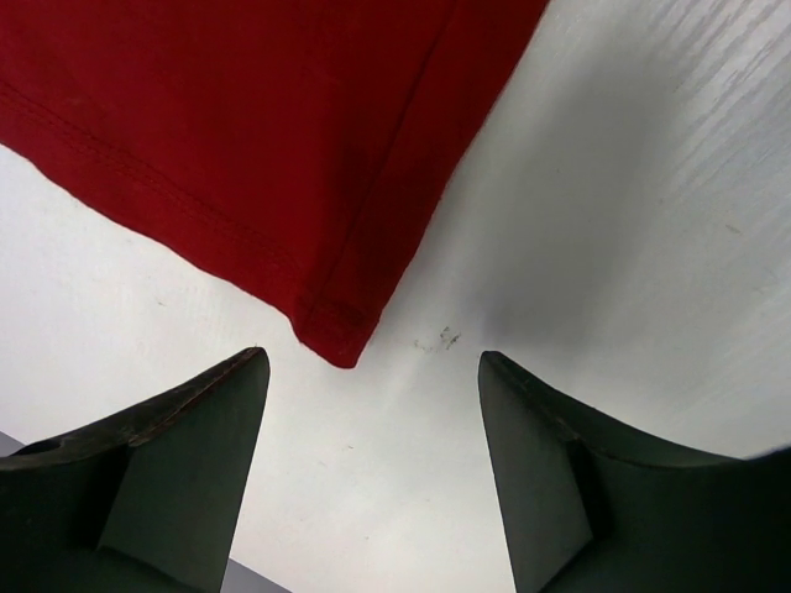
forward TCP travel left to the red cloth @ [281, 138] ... 3.8 cm
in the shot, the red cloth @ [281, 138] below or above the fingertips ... above
